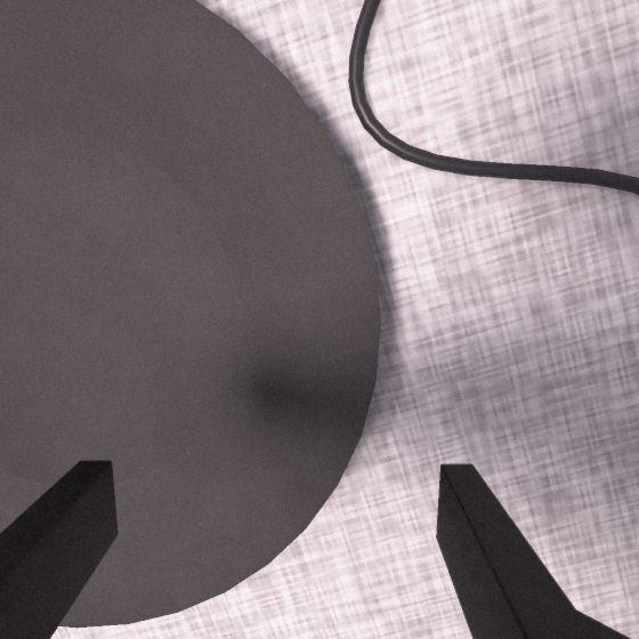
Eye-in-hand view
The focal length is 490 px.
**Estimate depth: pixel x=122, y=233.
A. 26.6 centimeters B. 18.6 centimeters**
B

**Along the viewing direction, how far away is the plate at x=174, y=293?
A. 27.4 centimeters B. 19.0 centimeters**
B

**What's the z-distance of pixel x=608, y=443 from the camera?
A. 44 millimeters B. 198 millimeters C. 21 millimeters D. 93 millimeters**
B

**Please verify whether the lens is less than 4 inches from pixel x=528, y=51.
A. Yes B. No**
B

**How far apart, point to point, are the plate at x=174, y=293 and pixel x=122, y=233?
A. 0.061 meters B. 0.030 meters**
B

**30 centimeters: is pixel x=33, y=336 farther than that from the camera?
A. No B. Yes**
A

